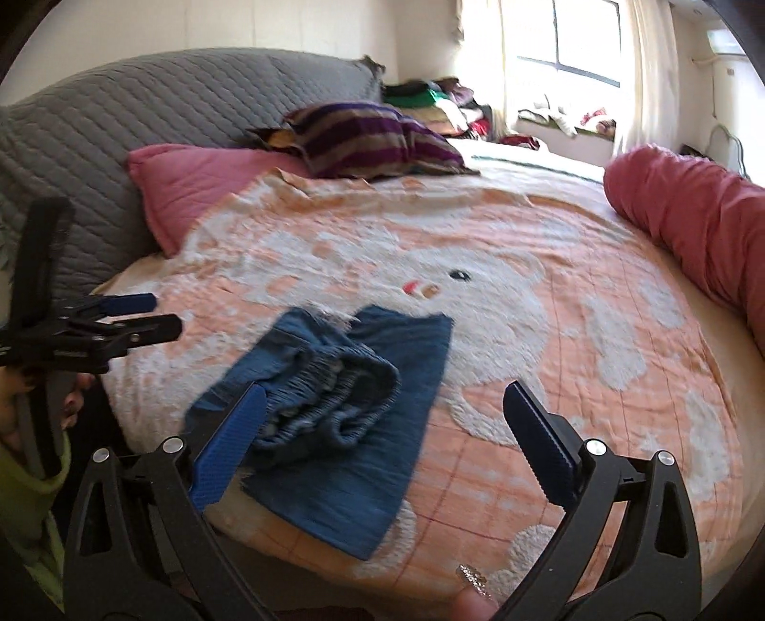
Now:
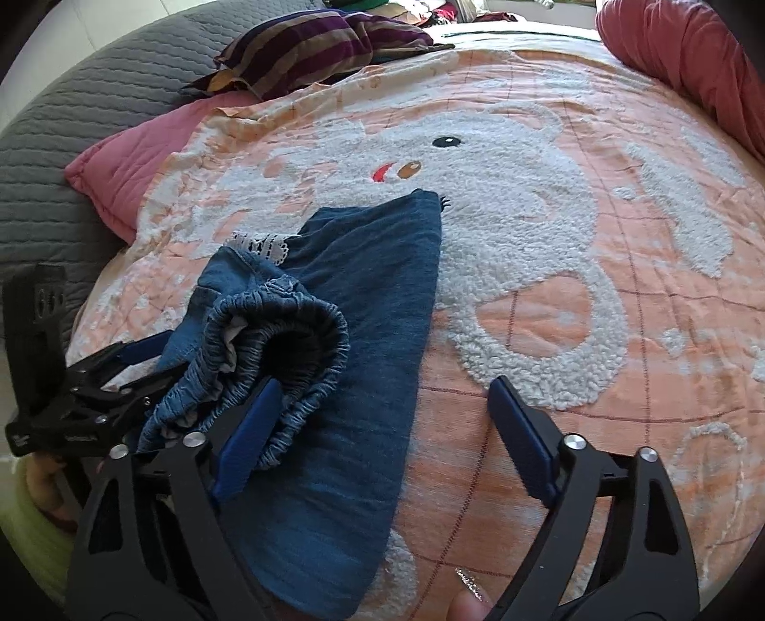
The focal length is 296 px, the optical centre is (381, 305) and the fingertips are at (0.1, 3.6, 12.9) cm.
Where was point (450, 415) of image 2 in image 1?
[442, 439]
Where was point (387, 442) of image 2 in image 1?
[412, 444]
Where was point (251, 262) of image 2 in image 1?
[327, 327]
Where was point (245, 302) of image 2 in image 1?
[351, 353]
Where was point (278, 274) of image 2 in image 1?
[353, 342]
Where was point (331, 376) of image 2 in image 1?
[388, 403]
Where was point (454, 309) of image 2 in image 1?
[450, 387]
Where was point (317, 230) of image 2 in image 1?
[371, 320]
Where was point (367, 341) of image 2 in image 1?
[404, 392]
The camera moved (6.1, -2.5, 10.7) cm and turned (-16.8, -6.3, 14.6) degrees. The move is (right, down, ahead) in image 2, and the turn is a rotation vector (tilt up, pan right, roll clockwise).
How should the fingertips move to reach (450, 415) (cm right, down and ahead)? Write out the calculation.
Same point in image 1: (442, 439)
Lens distortion: too large to triangulate
Depth ≈ 12.0 cm
Right of the camera ≈ 3.0 cm
Down from the camera ≈ 4.8 cm
From the fingertips = (right, down, depth) - fingertips = (3.0, 4.8, 12.0) - (0.1, 3.6, 12.9) = (2.9, 1.2, -0.9) cm
Between the fingers? maybe
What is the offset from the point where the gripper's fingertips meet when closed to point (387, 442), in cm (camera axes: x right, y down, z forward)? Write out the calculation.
Same point in image 1: (412, 444)
Lens distortion: too large to triangulate
Depth ≈ 11.5 cm
Right of the camera ≈ 0.2 cm
Down from the camera ≈ 5.8 cm
From the fingertips = (right, down, depth) - fingertips = (0.2, 5.8, 11.5) - (0.1, 3.6, 12.9) = (0.1, 2.2, -1.4) cm
Between the fingers? maybe
